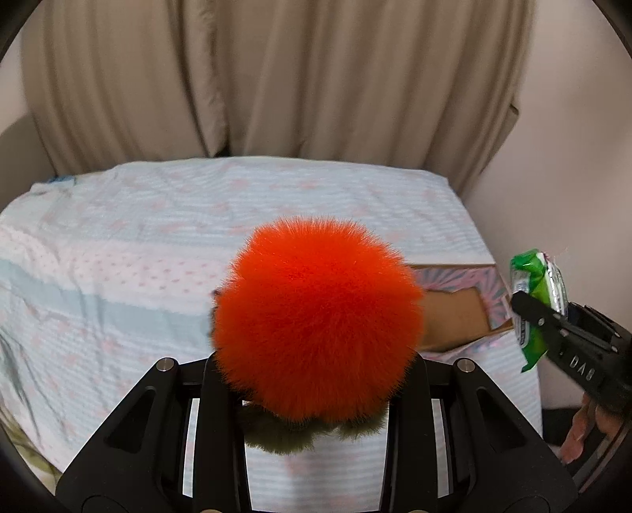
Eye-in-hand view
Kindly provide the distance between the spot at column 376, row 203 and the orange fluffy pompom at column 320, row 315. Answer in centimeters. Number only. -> 67.1
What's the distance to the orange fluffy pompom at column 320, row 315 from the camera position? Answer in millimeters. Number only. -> 59
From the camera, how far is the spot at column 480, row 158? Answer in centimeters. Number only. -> 76.2
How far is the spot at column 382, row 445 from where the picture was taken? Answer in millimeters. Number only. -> 293
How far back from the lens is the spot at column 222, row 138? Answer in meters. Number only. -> 0.738
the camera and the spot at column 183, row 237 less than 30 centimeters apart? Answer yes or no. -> No
